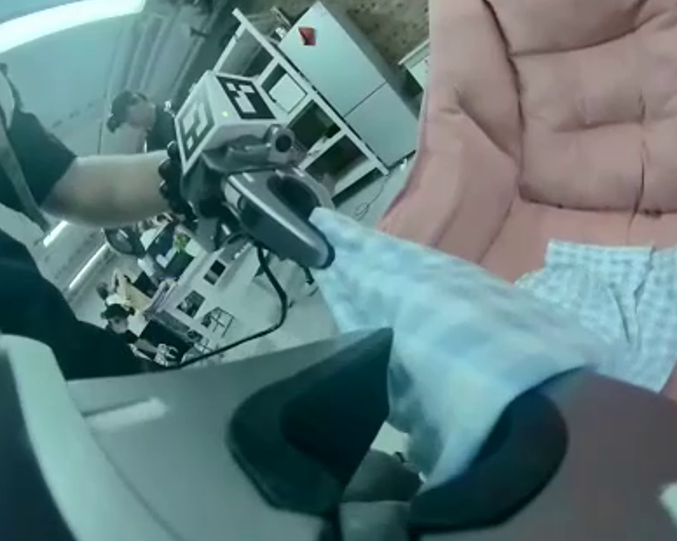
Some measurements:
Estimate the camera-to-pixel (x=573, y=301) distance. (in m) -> 0.27
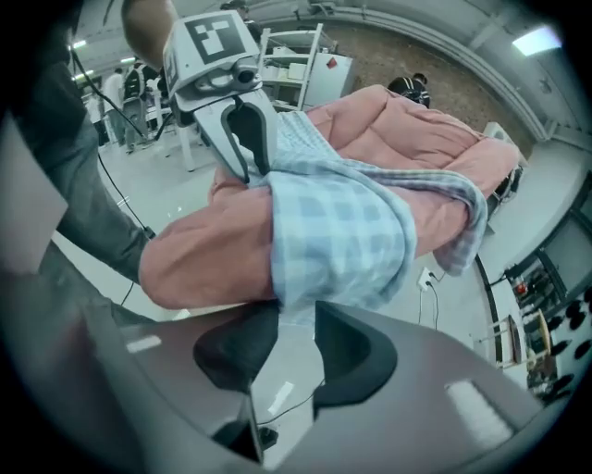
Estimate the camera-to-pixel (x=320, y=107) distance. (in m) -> 0.45
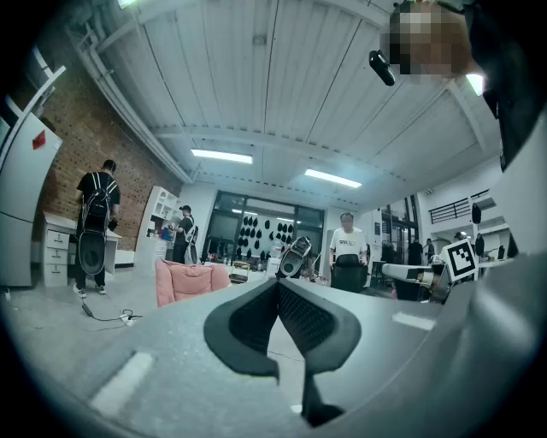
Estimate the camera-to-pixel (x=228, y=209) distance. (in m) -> 3.91
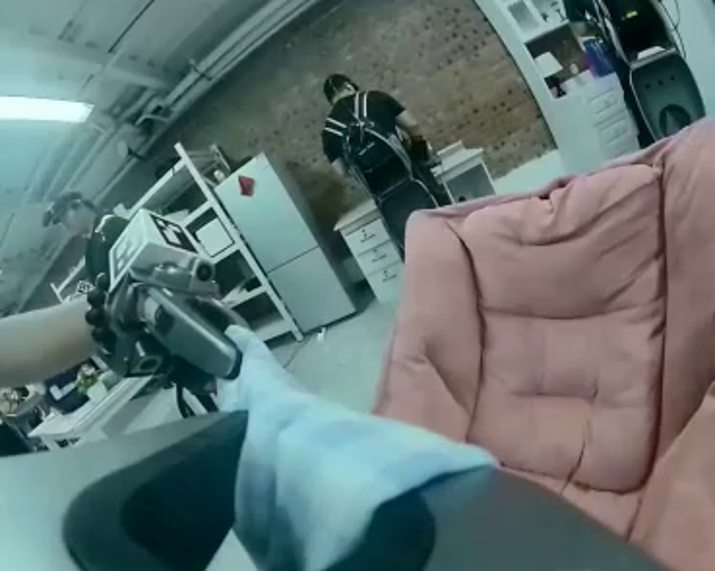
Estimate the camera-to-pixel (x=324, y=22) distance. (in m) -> 2.15
